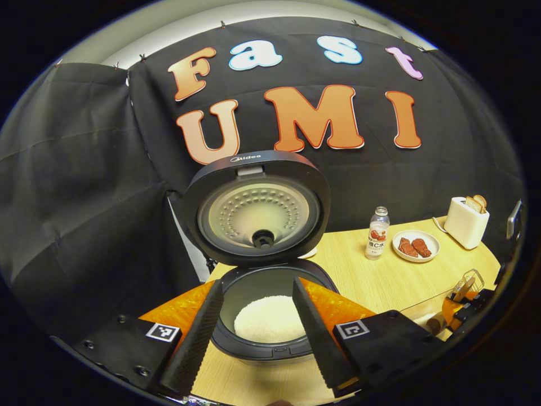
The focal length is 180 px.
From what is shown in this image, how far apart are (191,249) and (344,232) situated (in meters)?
0.927

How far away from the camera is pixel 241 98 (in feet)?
2.090

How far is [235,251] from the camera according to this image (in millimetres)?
343

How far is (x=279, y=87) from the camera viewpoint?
0.595 m

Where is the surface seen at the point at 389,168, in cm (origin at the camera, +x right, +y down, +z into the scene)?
(52.6, -17.1, 65.7)

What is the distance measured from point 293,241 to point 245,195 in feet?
0.457

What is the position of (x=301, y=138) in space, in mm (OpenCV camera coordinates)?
(127, -287, 671)

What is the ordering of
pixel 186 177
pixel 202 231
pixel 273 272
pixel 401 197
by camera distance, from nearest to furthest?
pixel 202 231, pixel 273 272, pixel 401 197, pixel 186 177

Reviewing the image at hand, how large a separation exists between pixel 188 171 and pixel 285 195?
2.543 feet

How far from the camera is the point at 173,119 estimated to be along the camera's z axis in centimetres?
73.3

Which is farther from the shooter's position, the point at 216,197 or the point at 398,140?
the point at 398,140

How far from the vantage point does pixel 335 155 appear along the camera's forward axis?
0.676 meters

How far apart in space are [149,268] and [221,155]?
714 mm

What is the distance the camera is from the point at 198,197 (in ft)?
0.783

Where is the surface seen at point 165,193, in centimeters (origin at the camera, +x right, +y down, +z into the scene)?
(-59.9, -6.6, 90.6)

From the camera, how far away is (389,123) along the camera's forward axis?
0.585 metres

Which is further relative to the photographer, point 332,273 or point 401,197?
point 401,197

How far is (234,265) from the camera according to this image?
0.362m

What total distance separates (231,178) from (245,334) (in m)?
0.331

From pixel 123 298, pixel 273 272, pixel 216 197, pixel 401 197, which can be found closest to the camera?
pixel 216 197

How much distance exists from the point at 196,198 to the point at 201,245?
4.81 inches

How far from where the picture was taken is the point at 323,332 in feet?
0.217
